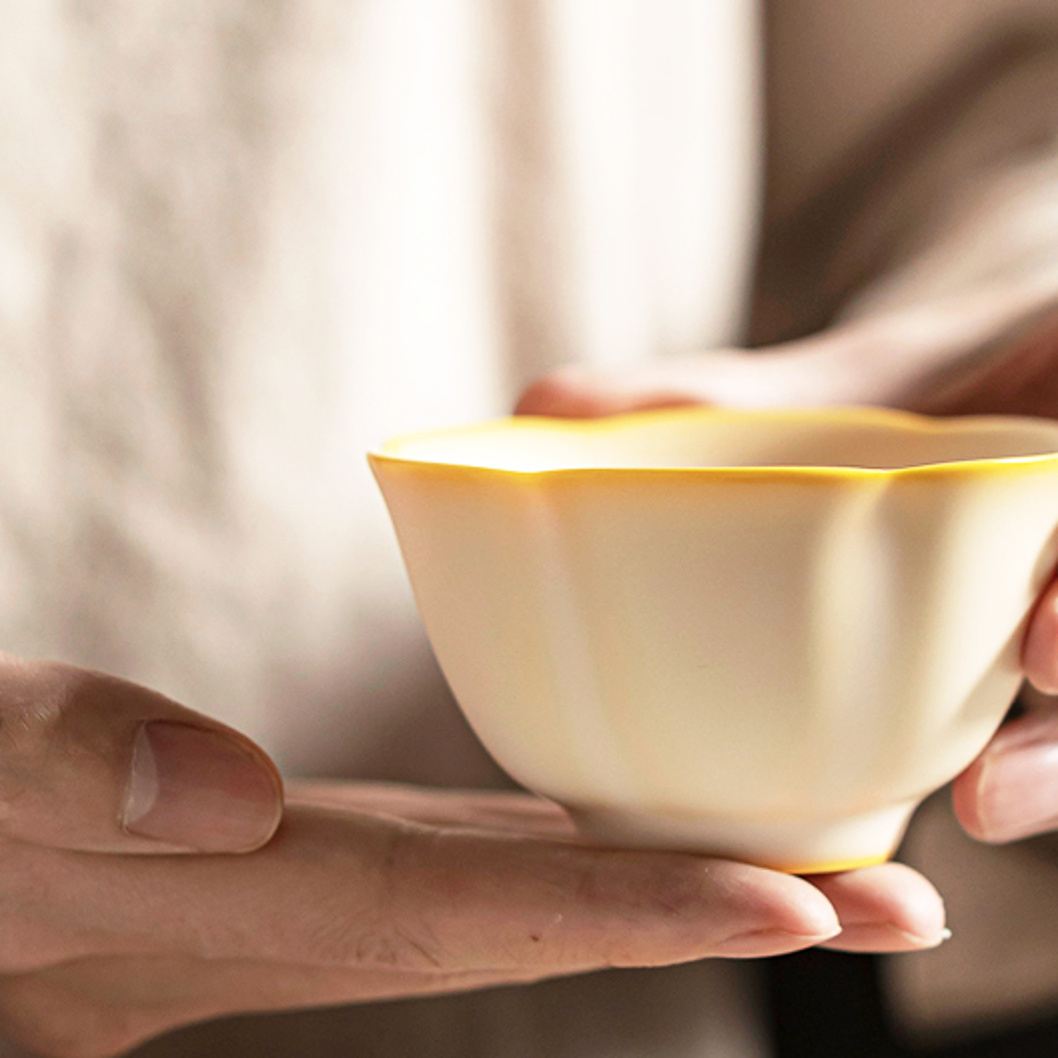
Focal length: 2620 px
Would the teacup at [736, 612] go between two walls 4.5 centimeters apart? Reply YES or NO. NO
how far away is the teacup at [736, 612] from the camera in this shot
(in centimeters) Maybe 25.9 centimeters.
